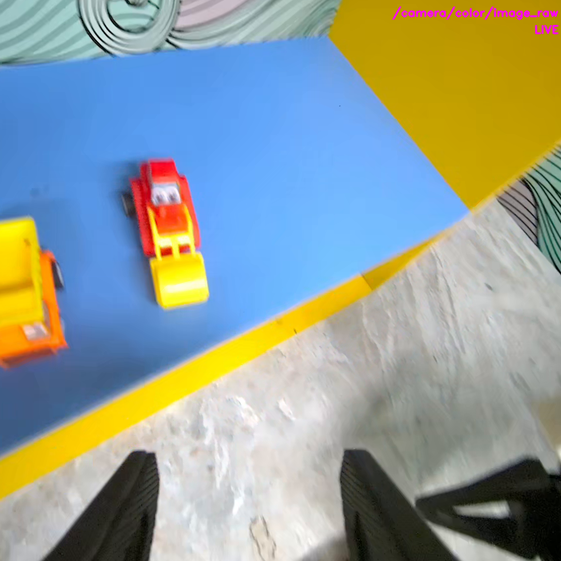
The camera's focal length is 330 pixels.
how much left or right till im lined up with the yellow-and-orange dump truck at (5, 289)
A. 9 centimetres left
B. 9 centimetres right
A
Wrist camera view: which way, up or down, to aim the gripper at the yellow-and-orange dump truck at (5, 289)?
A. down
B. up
B
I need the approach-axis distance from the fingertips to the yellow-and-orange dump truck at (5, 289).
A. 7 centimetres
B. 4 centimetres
B
